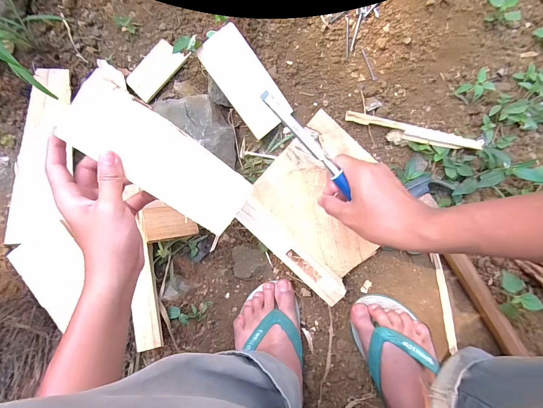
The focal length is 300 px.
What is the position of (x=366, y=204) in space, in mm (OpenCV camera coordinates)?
(97, 1, 308)

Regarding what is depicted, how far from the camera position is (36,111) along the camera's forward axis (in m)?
0.525

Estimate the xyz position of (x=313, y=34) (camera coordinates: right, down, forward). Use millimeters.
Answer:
(63, -252, 447)

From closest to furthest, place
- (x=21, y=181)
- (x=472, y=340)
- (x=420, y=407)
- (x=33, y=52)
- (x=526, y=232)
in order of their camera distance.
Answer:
(x=526, y=232)
(x=420, y=407)
(x=472, y=340)
(x=21, y=181)
(x=33, y=52)

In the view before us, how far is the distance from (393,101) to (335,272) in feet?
0.917

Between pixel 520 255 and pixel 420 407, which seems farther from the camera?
pixel 420 407

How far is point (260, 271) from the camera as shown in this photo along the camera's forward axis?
494 millimetres

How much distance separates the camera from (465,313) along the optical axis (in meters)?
0.443

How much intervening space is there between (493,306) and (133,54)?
2.356 ft

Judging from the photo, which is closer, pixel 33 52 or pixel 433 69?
pixel 433 69

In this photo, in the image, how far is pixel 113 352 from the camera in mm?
292

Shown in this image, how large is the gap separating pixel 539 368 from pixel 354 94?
38.7cm

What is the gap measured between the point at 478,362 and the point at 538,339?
178 mm

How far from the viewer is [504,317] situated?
417mm

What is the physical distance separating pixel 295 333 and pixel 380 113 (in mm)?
360

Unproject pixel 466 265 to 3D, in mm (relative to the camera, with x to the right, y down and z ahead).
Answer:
(283, 90, 436)

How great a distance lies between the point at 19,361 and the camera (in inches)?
16.39

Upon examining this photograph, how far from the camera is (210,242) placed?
1.649 ft

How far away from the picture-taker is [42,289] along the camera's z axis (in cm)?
46.0

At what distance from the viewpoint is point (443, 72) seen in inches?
18.79

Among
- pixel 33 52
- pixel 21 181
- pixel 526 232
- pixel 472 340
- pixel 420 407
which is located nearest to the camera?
pixel 526 232

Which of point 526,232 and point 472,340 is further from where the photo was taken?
point 472,340

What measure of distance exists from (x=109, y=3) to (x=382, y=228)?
621 mm
